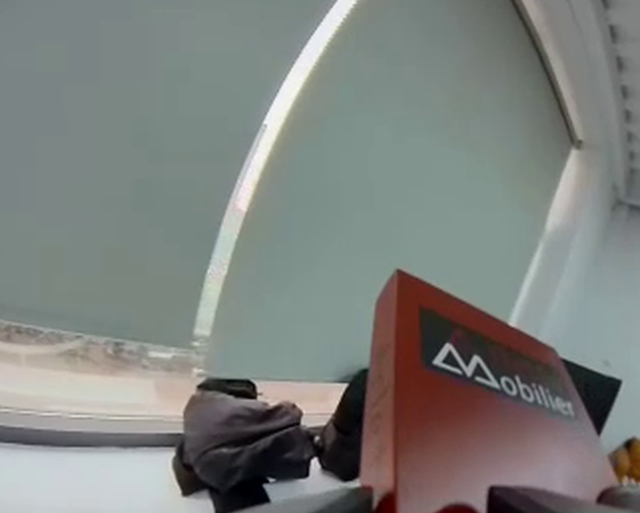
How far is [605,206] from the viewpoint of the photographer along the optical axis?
1.81 m

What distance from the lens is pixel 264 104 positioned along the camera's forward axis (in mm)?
763

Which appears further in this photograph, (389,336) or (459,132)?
(459,132)

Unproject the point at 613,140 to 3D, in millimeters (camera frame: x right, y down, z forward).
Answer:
(1942, -1009, 1512)

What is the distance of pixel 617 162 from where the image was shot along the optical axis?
1.64 metres

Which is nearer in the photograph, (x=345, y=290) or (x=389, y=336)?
(x=389, y=336)

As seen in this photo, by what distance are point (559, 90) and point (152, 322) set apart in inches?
85.27

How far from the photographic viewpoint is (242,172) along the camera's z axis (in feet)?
2.53

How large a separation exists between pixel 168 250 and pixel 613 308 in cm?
298.5

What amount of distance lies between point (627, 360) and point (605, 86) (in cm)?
210.9

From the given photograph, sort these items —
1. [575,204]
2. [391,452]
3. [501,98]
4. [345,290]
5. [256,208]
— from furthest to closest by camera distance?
[575,204] > [501,98] > [345,290] > [256,208] > [391,452]

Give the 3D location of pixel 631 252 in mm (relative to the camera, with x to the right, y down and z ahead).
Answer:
(2641, -232, 1766)

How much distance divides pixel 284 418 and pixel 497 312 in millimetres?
1319

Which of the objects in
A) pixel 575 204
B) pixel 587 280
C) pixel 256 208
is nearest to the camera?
pixel 256 208

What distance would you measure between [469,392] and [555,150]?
2088mm

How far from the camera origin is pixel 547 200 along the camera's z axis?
158.0 cm

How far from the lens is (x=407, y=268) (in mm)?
1083

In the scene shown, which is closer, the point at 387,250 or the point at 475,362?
the point at 475,362

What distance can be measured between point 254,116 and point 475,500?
83.3 cm

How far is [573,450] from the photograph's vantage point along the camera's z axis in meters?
0.09

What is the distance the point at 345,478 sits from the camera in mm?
833

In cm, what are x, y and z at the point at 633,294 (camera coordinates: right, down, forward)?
(256.9, 14.9, 163.6)

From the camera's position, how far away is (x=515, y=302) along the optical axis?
161.3 centimetres
